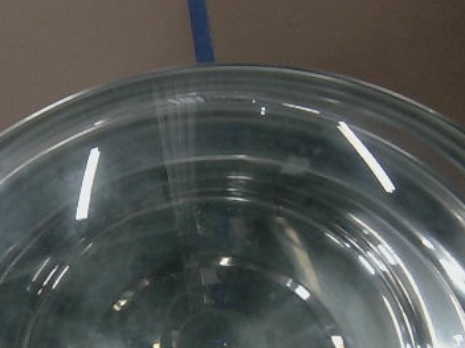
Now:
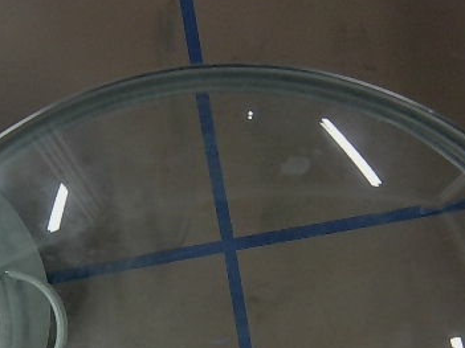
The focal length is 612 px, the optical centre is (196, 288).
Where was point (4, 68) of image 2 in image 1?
[383, 39]
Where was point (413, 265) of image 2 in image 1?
out of view
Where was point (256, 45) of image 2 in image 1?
out of view
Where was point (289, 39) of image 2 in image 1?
out of view
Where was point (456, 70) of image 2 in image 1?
out of view
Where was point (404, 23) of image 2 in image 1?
out of view
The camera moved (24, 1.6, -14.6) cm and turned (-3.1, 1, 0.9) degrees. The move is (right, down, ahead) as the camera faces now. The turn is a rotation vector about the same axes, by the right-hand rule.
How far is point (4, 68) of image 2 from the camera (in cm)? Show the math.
In image 1: (383, 39)
Lens distortion: small
Without the rotation = (383, 39) rotated by (3.1, -1, -0.9) degrees = (371, -2)
Shift in x = 371 - 4 = 367 px
Pixels from centre = 371 - 196 = 175 px
Depth = (focal length × move right - pixels from centre × move ahead) / shift = (612 × 24 - 175 × (-14.6)) / 367 = (14688 - (-2555)) / 367 = 17243 / 367 = 47.0 cm
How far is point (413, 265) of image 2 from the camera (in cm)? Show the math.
In image 1: out of view, so can't triangulate
Depth by eye ≈ 48.4 cm
